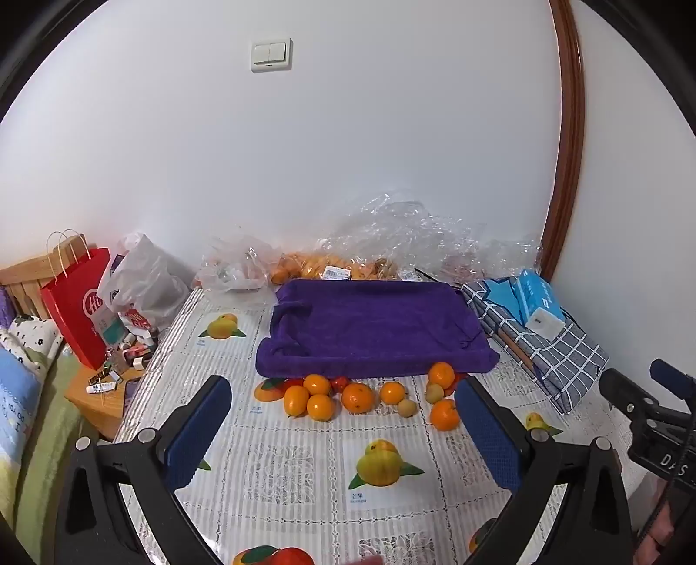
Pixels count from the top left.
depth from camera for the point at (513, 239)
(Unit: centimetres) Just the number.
64.9
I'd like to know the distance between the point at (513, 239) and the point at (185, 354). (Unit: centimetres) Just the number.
84.3
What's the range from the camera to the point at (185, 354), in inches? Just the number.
15.1
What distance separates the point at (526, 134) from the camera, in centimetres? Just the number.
47.9
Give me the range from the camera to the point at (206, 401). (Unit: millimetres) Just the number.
85
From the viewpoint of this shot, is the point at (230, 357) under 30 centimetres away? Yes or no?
No.
